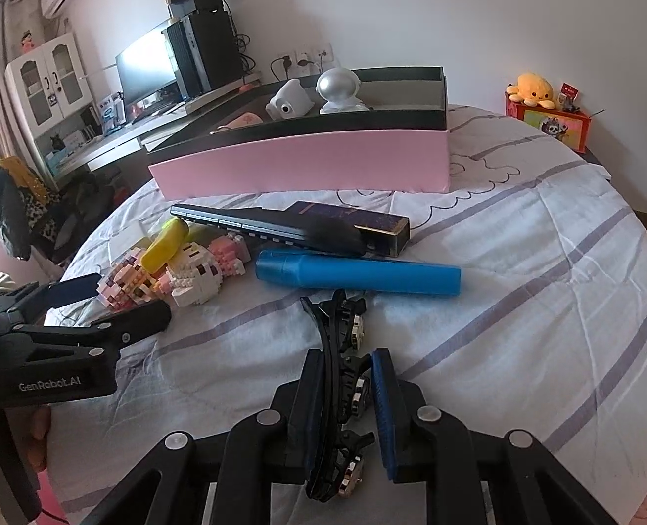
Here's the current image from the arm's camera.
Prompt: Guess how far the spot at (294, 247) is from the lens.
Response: Approximately 15.1 cm

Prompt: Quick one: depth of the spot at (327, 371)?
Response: Approximately 10.4 cm

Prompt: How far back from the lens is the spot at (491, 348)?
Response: Approximately 10.3 cm

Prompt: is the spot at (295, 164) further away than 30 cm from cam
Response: No

